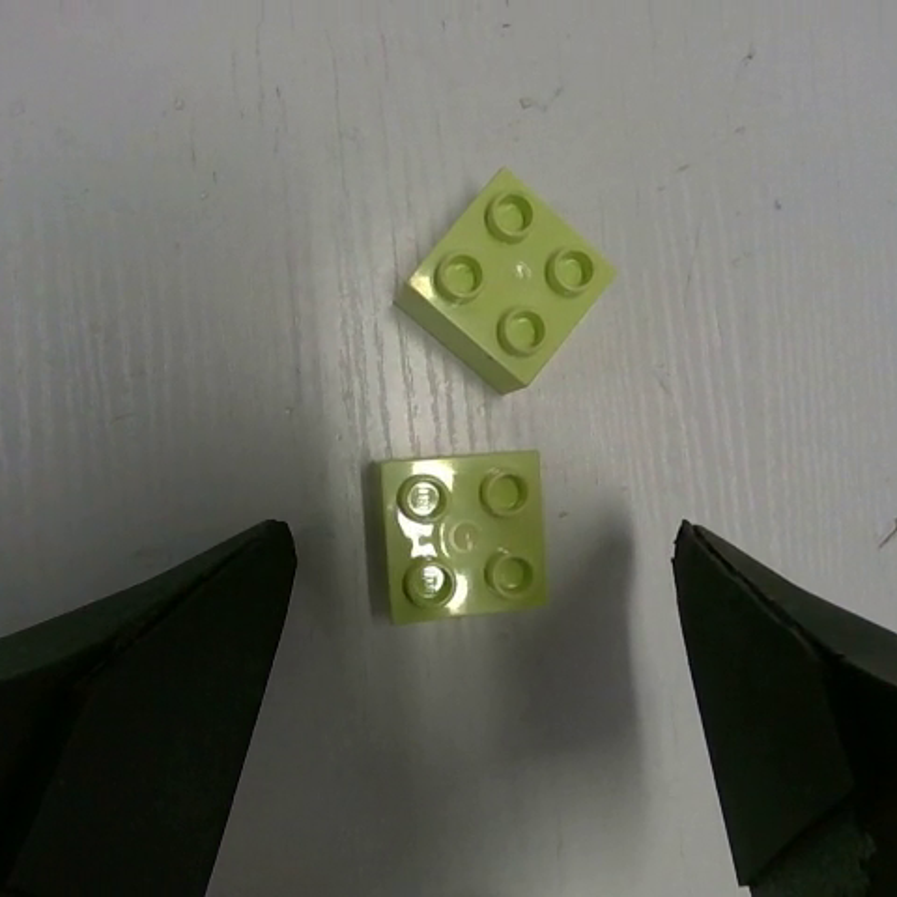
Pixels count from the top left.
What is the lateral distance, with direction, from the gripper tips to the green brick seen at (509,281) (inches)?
right: 0.2
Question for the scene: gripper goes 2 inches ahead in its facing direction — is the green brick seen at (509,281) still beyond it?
No.
